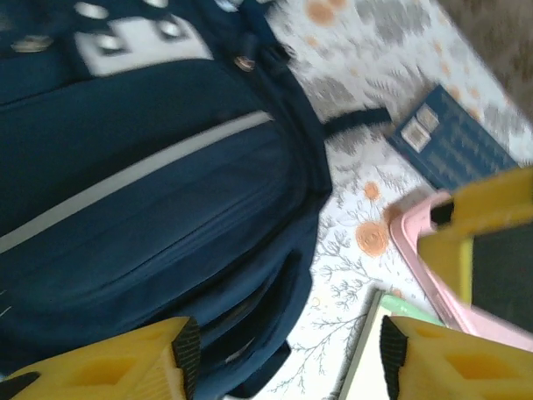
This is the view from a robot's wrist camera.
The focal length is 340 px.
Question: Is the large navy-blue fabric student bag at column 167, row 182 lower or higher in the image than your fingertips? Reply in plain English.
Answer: In the image, the large navy-blue fabric student bag at column 167, row 182 appears higher than the fingertips.

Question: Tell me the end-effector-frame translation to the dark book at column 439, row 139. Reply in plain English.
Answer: Measured from the fingertips in the gripper's own frame, the dark book at column 439, row 139 lies 19.7 cm to the right, 4.0 cm down and 36.3 cm forward.

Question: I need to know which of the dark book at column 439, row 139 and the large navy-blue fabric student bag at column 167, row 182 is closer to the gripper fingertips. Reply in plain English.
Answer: From the fingertips, the nearer of the dark book at column 439, row 139 and the large navy-blue fabric student bag is the large navy-blue fabric student bag.

